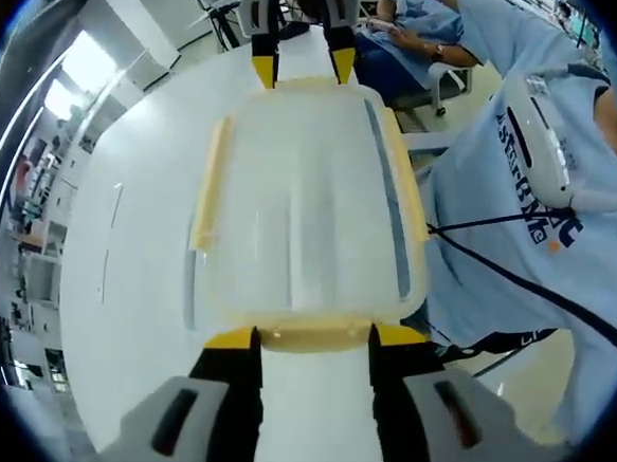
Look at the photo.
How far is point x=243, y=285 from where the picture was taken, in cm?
23.6 cm

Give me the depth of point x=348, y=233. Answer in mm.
210 mm

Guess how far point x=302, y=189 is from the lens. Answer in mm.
228 mm

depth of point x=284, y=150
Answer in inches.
9.6 in

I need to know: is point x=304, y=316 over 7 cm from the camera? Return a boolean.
true

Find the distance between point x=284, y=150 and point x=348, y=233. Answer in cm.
12.0 cm

